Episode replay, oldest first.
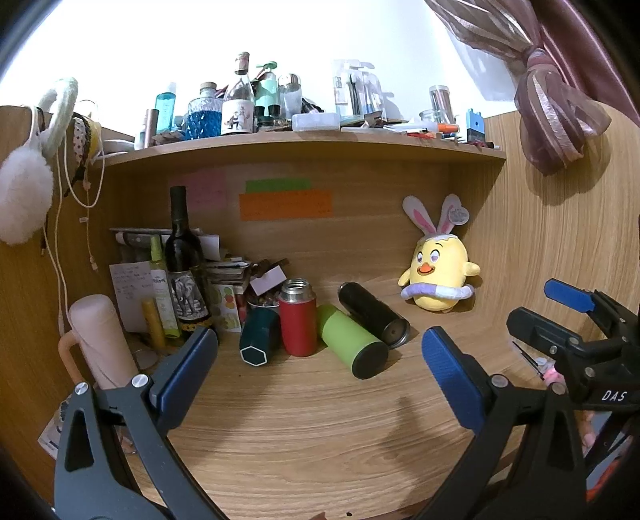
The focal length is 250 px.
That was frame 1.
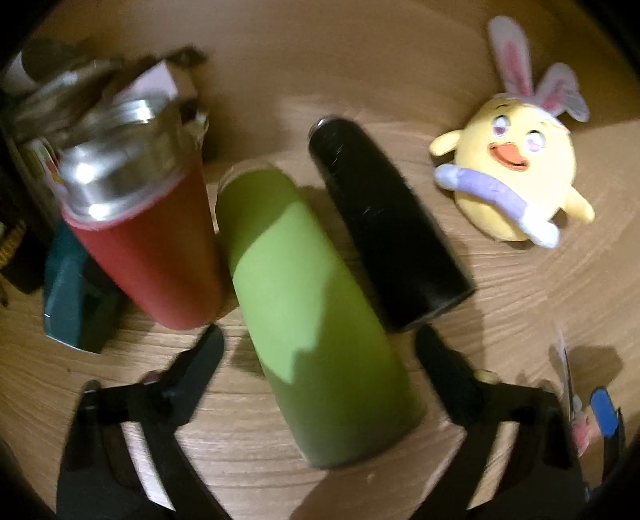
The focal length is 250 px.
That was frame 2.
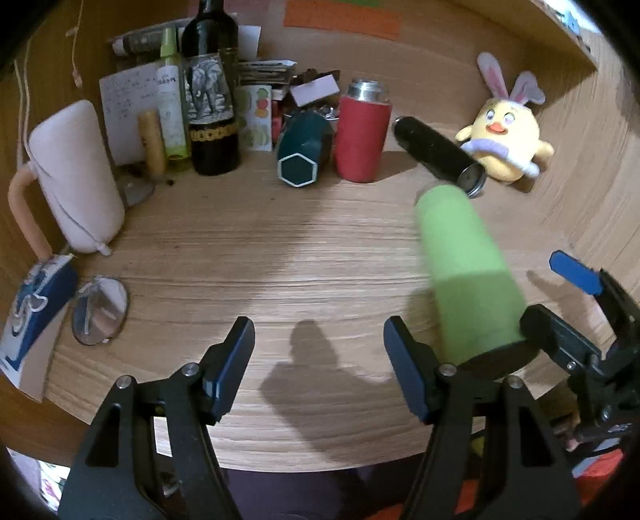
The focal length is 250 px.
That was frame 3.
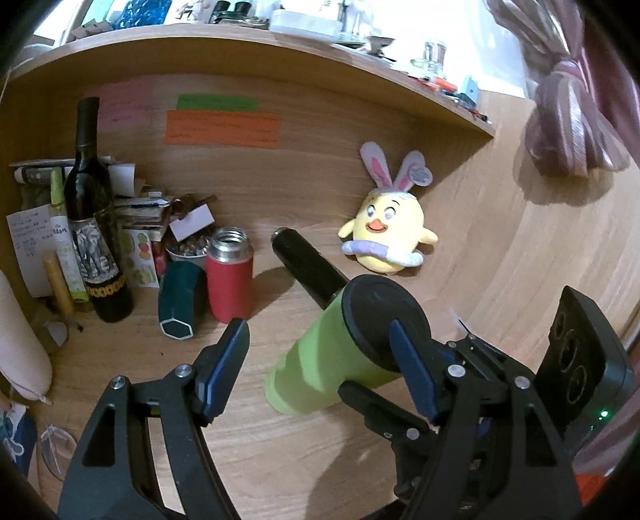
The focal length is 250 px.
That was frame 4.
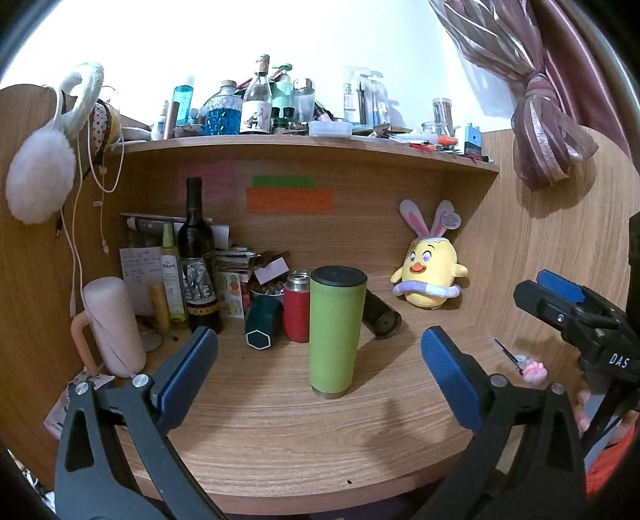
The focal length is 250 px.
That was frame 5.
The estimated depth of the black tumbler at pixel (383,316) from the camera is 44 cm.
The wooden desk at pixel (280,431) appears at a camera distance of 24 cm.
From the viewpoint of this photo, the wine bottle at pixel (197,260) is 38 cm away.
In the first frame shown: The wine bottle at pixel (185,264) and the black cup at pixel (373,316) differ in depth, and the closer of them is the wine bottle.
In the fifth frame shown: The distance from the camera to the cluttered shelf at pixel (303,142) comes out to 34 cm.
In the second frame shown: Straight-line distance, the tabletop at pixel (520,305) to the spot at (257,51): 38 cm.
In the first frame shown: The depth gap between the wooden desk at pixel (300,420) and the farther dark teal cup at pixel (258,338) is 10 cm.
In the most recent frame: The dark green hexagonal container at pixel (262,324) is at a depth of 40 cm.
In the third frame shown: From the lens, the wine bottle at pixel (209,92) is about 21 cm away.
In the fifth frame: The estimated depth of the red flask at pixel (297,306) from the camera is 41 cm.
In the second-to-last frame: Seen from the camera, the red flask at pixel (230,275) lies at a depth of 28 cm.
